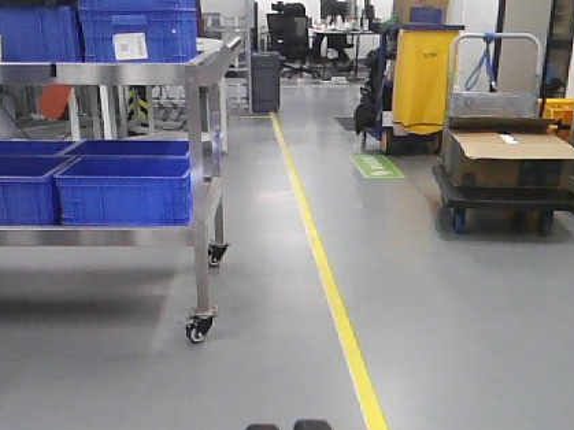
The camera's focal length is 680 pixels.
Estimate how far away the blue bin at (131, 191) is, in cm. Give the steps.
Physical size ≈ 41.4 cm
Opposite edges: (59, 191), (191, 191)
Size in pixels = 191 - 59 = 132 px
Distance from the camera = focal length * physical size / size in pixels = 680 * 41.4 / 132 = 213.3 cm
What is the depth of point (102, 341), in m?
2.246
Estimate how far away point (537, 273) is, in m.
2.904
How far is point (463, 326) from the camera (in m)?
2.388
